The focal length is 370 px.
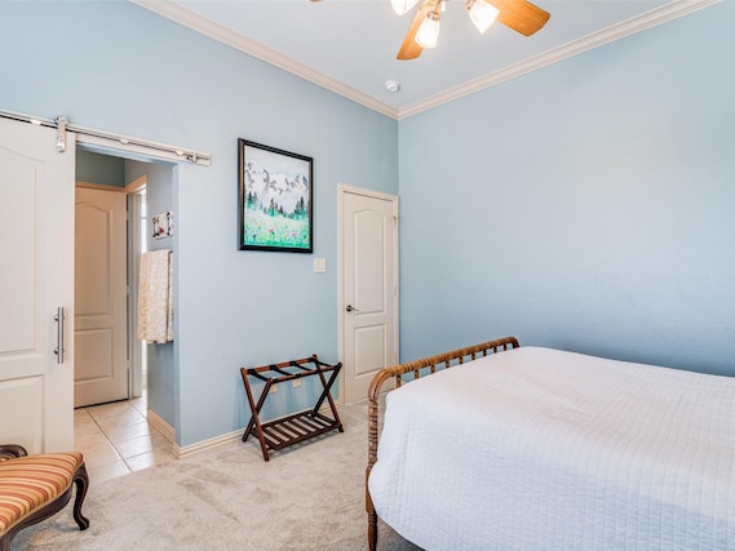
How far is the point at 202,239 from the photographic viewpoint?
8.36ft

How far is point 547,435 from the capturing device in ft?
3.92

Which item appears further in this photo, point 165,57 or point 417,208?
point 417,208

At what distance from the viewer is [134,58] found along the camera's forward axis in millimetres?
2271

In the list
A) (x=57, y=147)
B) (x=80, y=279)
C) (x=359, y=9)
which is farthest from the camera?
(x=80, y=279)

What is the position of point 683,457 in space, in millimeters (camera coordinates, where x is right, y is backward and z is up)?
(905, -1028, -520)

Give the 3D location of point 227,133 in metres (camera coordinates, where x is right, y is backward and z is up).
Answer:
(-1.01, -2.68, 1.03)

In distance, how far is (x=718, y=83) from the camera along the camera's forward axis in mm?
2210

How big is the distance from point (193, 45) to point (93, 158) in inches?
74.7

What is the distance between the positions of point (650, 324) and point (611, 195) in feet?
3.07

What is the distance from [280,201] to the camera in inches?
116

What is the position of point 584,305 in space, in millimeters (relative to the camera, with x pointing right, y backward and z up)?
(1641, -2731, -224)

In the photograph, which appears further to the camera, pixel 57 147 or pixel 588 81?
pixel 588 81

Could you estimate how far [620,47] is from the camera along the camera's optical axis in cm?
256

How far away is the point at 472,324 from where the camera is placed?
3.36 metres

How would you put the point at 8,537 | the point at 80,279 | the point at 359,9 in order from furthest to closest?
1. the point at 80,279
2. the point at 359,9
3. the point at 8,537

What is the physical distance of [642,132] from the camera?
8.11ft

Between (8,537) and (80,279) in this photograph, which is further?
(80,279)

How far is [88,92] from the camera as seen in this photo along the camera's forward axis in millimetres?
2115

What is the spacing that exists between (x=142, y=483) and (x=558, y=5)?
13.0 ft

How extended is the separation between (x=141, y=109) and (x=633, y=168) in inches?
129

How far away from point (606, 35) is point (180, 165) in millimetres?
3122

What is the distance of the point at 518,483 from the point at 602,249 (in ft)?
6.86
